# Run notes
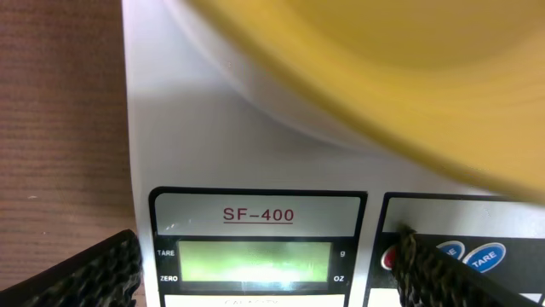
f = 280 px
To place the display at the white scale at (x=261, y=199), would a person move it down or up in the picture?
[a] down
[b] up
b
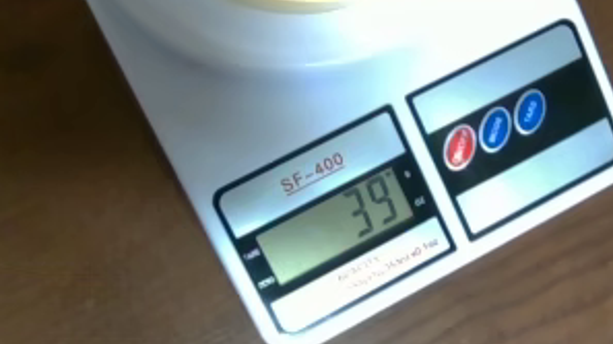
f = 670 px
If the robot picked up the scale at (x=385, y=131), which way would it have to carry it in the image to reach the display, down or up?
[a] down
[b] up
a
